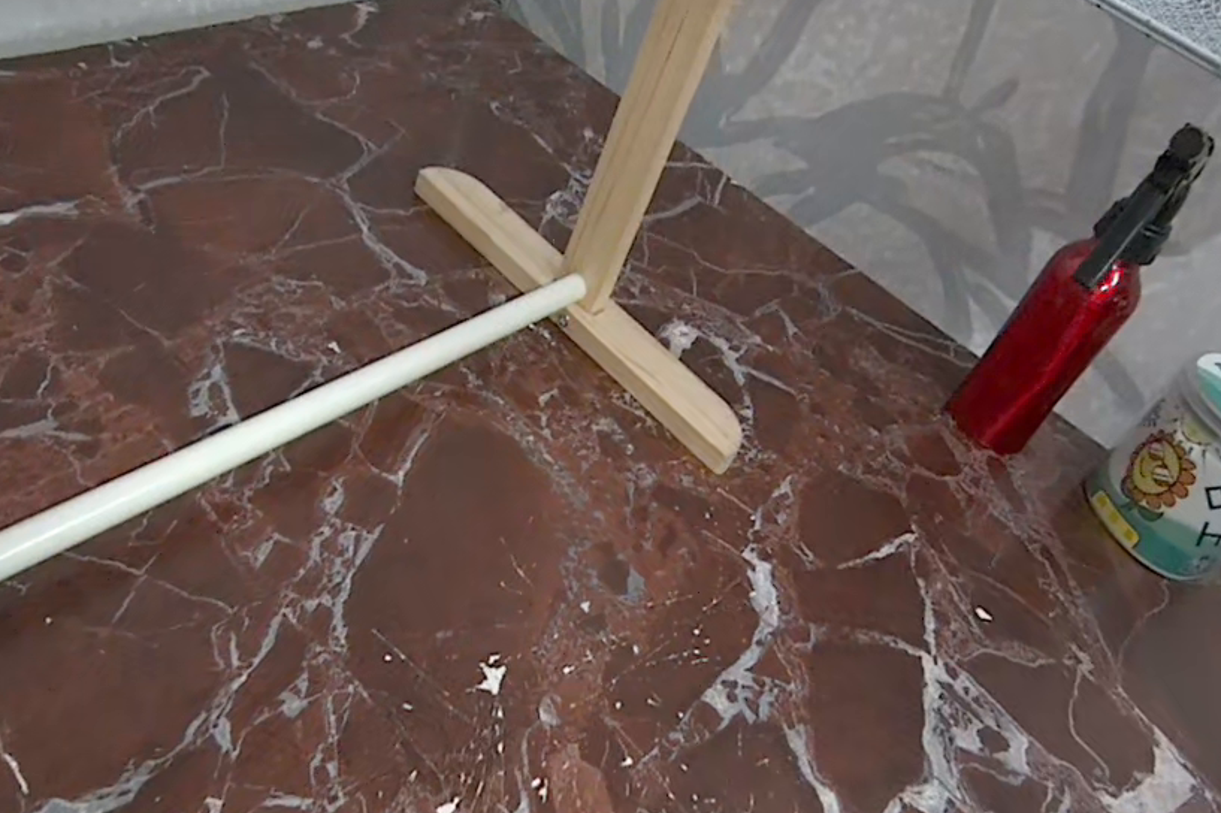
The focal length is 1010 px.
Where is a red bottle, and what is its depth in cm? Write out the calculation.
Position in the image: (1082, 298)
Endpoints: (968, 436), (1211, 141)
Size in pixels = sqrt((1211 - 968)^2 + (436 - 141)^2) = 382 px
Physical size: about 18.7 cm
Depth = focal length * physical size / size in pixels = 1010 * 18.7 / 382 = 49.4 cm
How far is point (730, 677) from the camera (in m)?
0.396
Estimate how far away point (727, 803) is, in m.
0.359
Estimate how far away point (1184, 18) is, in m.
0.471
